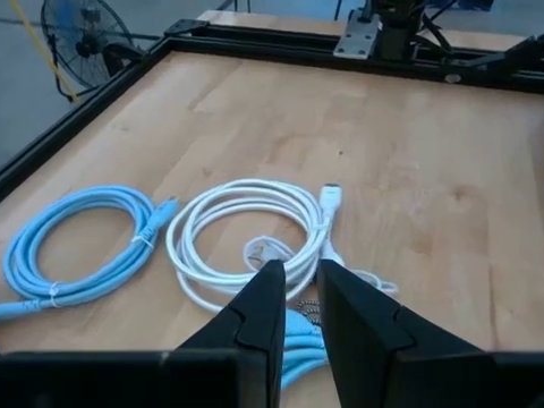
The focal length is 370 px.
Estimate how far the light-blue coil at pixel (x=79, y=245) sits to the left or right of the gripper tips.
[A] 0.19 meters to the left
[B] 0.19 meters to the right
A
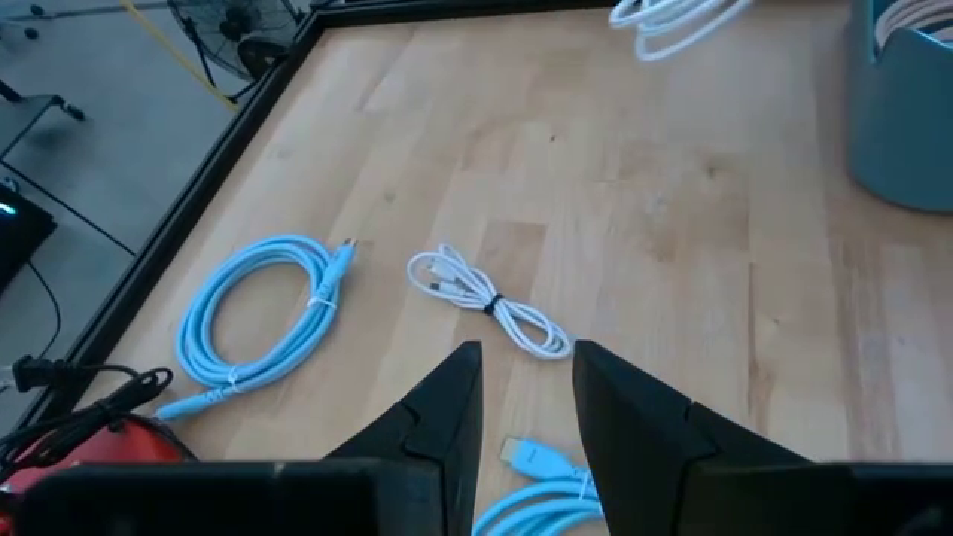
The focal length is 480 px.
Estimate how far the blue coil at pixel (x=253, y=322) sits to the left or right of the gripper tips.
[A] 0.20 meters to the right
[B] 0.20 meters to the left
B
